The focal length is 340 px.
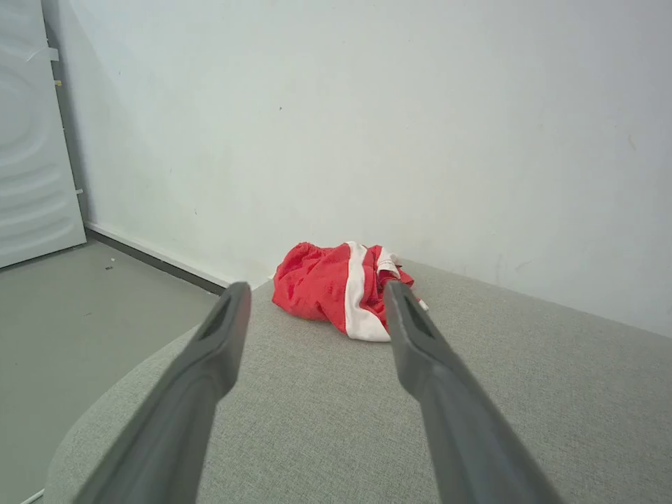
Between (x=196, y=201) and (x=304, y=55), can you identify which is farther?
(x=196, y=201)

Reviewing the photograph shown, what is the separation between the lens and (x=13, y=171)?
106.1 cm

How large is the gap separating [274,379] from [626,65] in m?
0.629

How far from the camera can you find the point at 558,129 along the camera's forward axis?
544 millimetres

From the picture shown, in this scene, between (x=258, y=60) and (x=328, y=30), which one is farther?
(x=258, y=60)

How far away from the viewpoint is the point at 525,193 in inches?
23.47

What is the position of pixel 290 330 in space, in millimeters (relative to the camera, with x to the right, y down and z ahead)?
(-51, 88, 377)

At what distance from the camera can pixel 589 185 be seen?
1.793 ft

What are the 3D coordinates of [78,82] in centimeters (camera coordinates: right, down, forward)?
(-86.1, -57.0, 112.5)

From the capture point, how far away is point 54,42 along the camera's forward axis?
1.115m

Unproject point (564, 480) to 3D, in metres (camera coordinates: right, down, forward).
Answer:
(0.160, 0.160, 0.227)

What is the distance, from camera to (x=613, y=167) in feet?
1.716

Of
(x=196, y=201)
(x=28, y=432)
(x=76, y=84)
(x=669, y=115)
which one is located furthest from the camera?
(x=76, y=84)

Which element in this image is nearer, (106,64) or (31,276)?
(106,64)

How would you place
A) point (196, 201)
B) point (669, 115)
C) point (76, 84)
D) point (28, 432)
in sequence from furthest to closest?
point (76, 84)
point (196, 201)
point (28, 432)
point (669, 115)

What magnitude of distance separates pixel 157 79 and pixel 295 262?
0.810 m

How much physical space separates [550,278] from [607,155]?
0.221 m

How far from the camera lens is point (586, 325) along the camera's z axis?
420 mm

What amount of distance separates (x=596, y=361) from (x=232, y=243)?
894 mm

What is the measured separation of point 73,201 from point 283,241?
0.916m

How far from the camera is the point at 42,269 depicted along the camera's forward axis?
3.910 ft

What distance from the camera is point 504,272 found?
0.658 m

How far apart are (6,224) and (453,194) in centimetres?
137.0
